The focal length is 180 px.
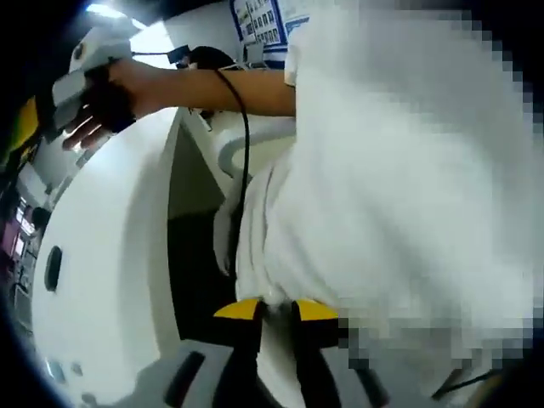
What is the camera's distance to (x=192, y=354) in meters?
0.052

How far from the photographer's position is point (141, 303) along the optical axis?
0.272 ft

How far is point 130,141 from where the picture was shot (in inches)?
11.70

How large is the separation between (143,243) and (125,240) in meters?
0.031

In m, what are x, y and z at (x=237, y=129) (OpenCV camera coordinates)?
(-0.073, -0.163, 0.307)

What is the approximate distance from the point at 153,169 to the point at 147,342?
0.180 metres

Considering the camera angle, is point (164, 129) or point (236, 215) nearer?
point (236, 215)

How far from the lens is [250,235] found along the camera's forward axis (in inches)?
6.50

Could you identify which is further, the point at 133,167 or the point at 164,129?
the point at 164,129

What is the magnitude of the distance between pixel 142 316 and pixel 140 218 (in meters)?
0.087

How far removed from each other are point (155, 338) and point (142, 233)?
8.5 centimetres

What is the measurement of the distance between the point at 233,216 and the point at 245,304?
0.379ft

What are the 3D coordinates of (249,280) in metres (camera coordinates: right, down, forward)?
(-0.022, 0.054, 0.142)

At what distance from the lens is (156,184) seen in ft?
0.505

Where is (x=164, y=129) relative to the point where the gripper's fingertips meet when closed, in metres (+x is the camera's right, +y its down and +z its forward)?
(-0.199, -0.206, 0.126)

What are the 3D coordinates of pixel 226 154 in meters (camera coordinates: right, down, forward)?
(-0.093, -0.115, 0.313)

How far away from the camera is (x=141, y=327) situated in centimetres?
7.3

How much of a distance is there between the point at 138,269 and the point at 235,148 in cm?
26.7

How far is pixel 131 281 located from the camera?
3.65 inches

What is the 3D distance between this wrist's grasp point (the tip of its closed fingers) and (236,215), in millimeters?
98

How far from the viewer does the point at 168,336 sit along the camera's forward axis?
0.082 m

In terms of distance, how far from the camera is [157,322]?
0.080 m
